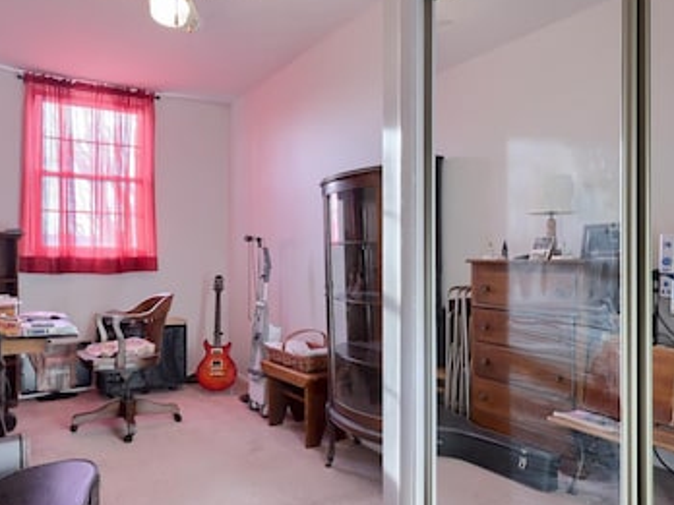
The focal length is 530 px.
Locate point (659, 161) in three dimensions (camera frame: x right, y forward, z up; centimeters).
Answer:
(94, 167, 27)

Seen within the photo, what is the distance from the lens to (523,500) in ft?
7.56

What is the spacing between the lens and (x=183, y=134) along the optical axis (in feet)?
16.6

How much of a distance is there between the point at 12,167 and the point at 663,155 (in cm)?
449

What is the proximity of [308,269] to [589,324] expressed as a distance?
92.6 inches

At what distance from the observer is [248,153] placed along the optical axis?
4.97 metres

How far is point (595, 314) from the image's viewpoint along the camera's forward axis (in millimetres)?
1840

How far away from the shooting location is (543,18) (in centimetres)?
207

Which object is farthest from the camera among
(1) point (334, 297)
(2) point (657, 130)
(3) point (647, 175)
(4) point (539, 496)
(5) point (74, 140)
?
(5) point (74, 140)

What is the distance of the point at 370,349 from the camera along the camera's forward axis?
9.51ft

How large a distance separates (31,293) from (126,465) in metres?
2.12

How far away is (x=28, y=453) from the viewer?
2732 mm

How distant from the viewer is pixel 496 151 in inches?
93.1

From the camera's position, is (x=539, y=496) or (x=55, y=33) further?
(x=55, y=33)

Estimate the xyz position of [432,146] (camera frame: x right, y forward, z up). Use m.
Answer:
(0.33, 1.95, 0.38)

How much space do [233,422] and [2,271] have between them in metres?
2.18

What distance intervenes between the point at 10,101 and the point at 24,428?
103 inches

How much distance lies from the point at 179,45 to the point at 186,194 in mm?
1630

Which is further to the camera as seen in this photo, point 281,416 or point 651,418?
point 281,416

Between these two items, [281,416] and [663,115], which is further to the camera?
[281,416]

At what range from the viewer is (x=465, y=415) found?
8.12 feet

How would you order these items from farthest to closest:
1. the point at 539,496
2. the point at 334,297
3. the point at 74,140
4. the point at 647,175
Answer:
1. the point at 74,140
2. the point at 334,297
3. the point at 539,496
4. the point at 647,175

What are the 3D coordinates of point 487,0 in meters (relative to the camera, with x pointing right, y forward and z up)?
(0.54, 2.02, 0.92)
